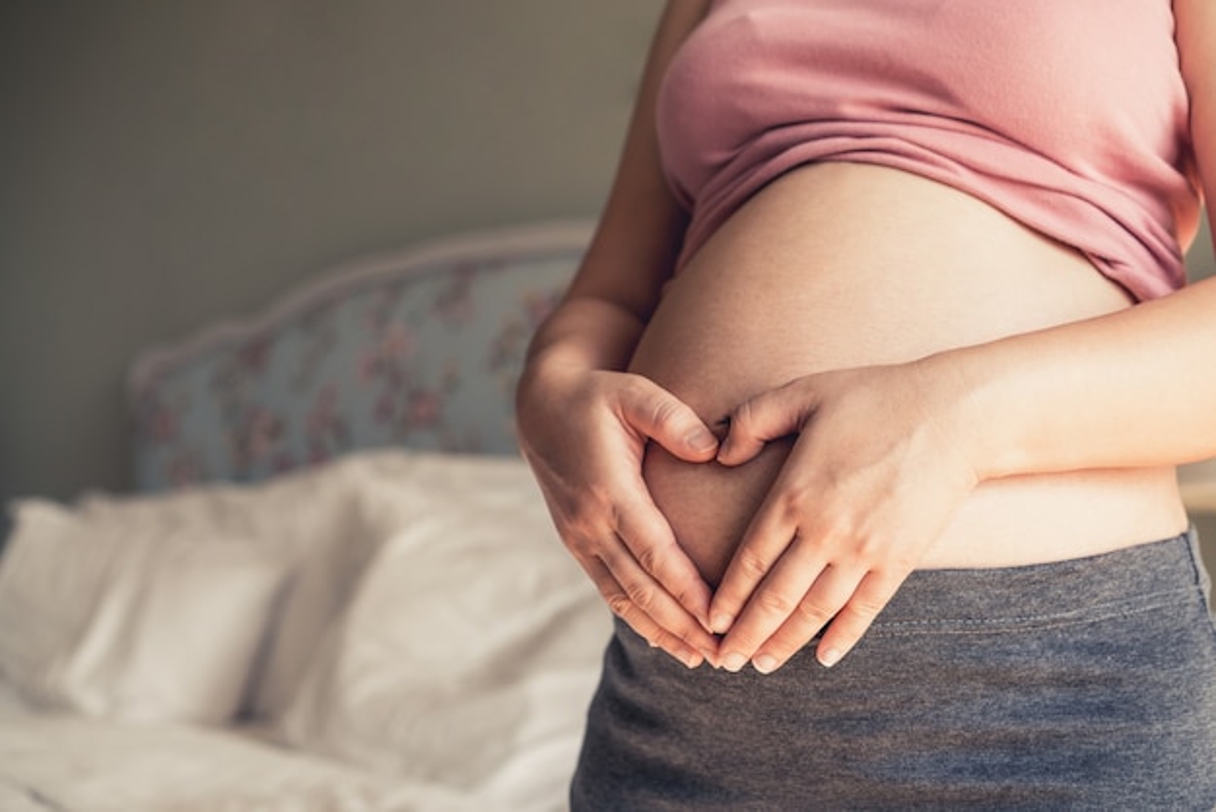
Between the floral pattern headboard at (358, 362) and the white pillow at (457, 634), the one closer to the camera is the white pillow.
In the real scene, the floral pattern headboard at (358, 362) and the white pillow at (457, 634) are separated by 0.94 meters, point to point.
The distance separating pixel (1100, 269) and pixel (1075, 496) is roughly 0.16 meters.
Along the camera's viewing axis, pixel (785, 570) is 1.09 meters out.
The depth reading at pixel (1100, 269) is 1.22 meters.
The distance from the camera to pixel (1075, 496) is 1.15 meters.
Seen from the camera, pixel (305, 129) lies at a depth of 3.39 meters.
